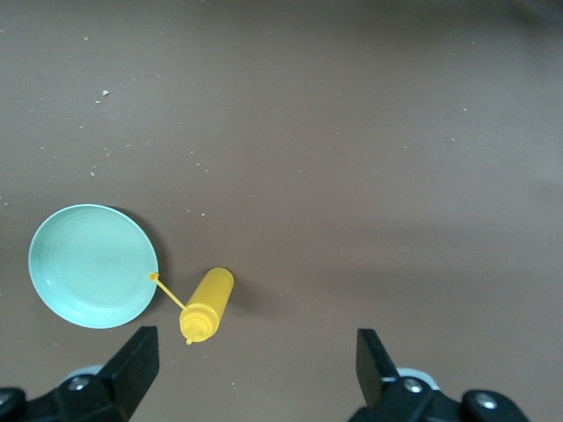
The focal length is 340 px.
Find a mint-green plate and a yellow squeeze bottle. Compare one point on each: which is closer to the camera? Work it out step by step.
Mint-green plate: pixel (92, 259), depth ≈ 53.4 cm
Yellow squeeze bottle: pixel (202, 312), depth ≈ 40.8 cm
Depths: 40.8 < 53.4
Answer: yellow squeeze bottle
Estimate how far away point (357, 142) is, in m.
0.506
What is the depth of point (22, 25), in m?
0.482
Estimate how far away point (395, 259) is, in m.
0.534
